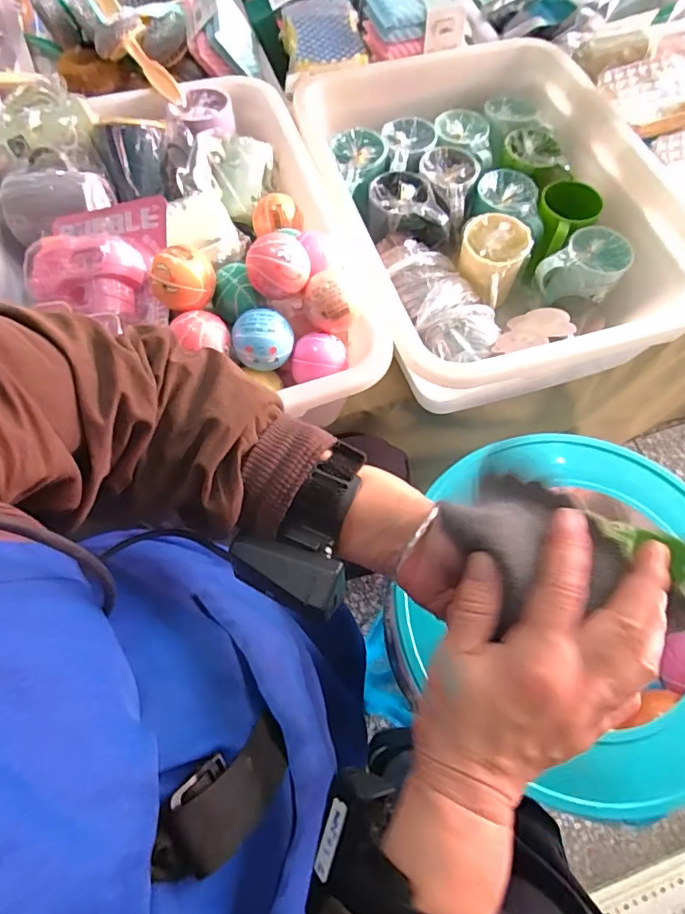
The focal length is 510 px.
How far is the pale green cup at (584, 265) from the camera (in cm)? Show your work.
Opposite edges: (543, 304), (623, 236)
True span ≈ 14.1 cm
Span in pixels = √((623 - 543)² + (304 - 236)²) = 105 px
Depth = focal length × true span / span in pixels = 510 × 14.1 / 105 = 68.5 cm
